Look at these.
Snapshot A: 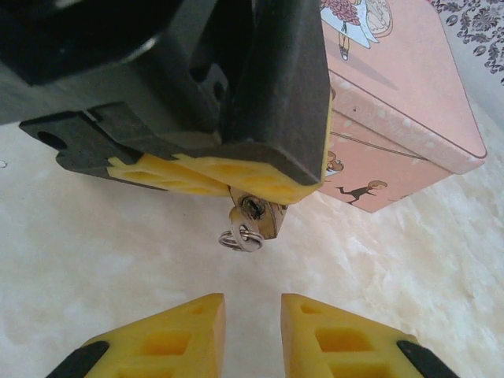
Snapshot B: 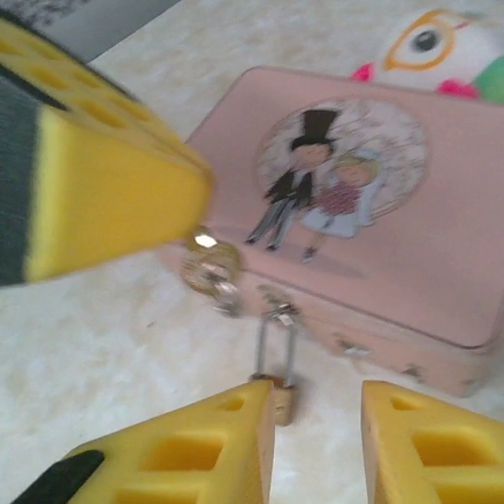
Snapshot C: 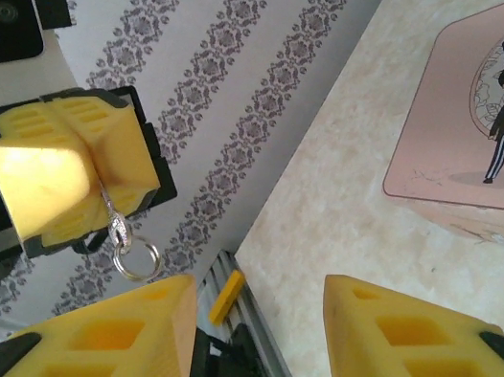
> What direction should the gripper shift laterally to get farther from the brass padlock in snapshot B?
right
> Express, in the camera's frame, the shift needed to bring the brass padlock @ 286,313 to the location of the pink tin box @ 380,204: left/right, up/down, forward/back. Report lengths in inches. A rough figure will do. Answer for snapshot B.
right by 2; up by 3; back by 0
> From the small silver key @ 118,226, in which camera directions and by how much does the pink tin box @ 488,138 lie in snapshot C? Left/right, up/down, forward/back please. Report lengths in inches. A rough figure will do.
right by 8; up by 1; forward by 5
